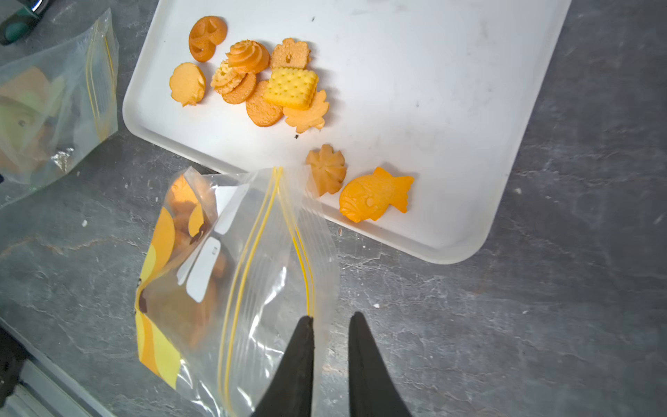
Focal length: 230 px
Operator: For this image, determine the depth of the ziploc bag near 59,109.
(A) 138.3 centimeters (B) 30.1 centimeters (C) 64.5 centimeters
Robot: (B)
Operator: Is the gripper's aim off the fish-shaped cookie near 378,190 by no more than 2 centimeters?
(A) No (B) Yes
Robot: (A)
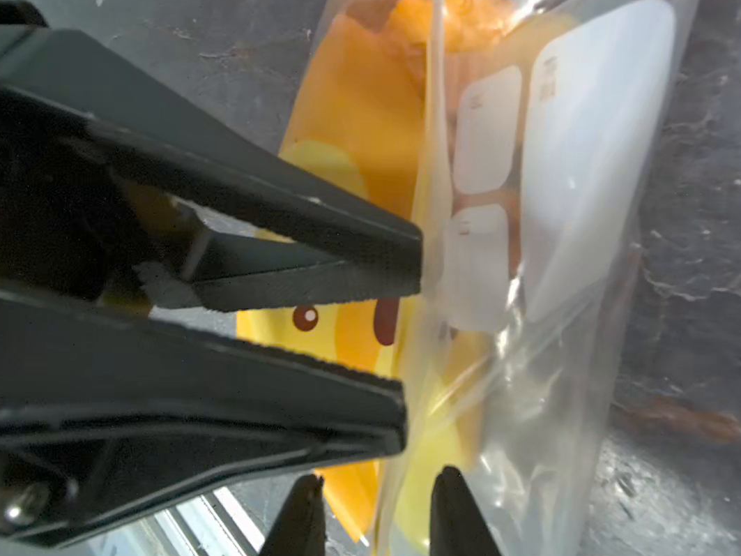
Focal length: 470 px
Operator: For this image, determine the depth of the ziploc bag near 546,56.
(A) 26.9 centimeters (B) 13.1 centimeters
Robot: (B)
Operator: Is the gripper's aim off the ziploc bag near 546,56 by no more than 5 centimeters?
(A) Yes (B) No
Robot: (B)
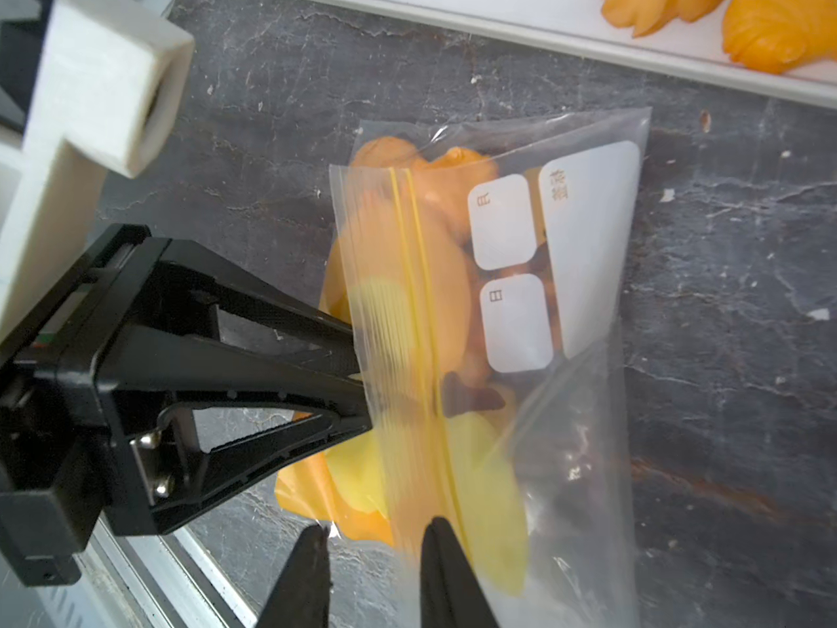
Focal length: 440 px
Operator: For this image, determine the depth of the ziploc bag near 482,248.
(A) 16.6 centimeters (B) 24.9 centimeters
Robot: (A)
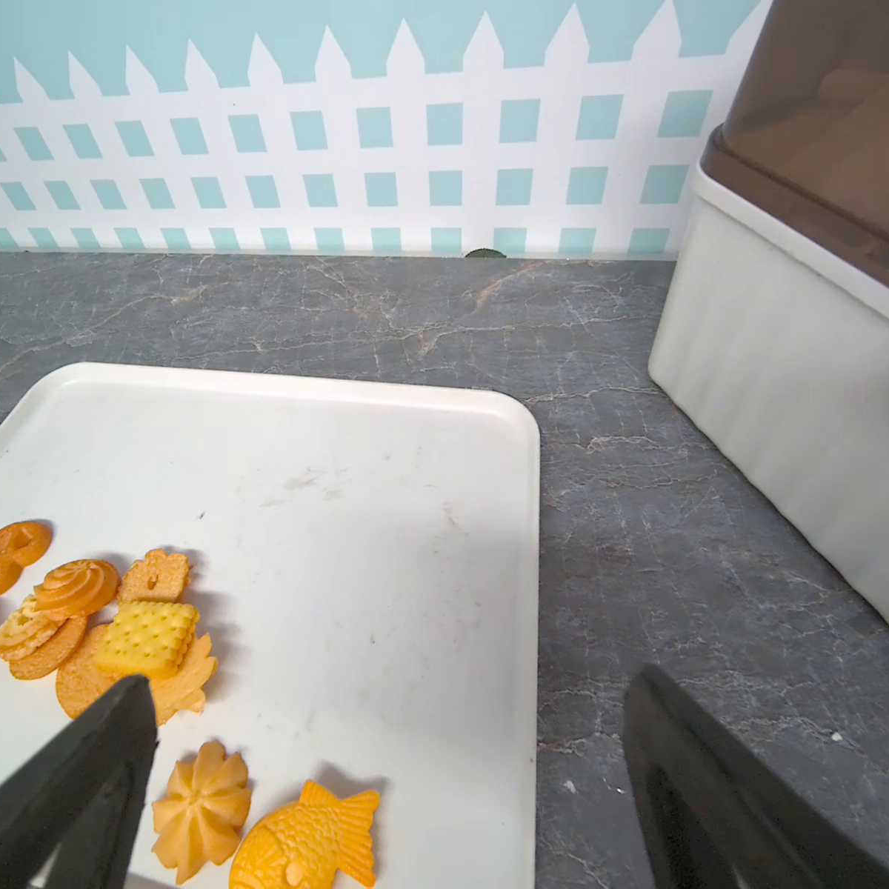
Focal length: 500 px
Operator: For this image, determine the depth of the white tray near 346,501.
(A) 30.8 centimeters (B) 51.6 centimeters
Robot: (A)
